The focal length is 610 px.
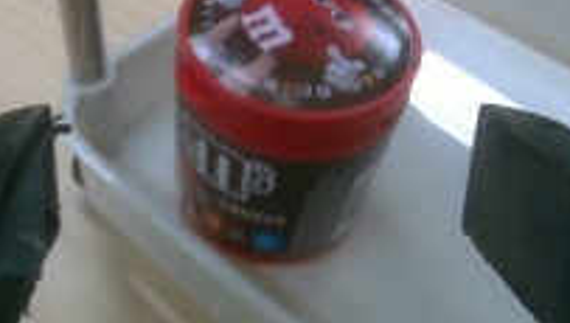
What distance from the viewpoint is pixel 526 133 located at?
0.299ft

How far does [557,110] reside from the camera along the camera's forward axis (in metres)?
0.272

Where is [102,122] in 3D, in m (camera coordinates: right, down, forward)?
(-0.061, -0.013, 0.199)

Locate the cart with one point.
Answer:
[512, 313]

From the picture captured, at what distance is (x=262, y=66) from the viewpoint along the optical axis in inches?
5.81

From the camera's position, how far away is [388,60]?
6.18 inches

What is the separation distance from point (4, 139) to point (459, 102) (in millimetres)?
220

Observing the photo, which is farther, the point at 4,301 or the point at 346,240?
the point at 346,240

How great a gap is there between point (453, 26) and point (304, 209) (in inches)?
6.37

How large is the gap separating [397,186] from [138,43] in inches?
4.34

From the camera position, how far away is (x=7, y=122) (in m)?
0.083

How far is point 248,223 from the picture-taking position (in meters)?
0.180

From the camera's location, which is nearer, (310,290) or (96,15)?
(96,15)

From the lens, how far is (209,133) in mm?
157

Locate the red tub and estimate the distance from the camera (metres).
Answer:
(296, 105), 0.145 metres

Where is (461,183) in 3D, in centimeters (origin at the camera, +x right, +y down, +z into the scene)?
(6.6, 0.8, 24.4)

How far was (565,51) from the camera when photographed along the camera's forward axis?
0.288m

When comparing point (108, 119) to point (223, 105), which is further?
point (108, 119)

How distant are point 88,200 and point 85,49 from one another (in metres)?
0.081
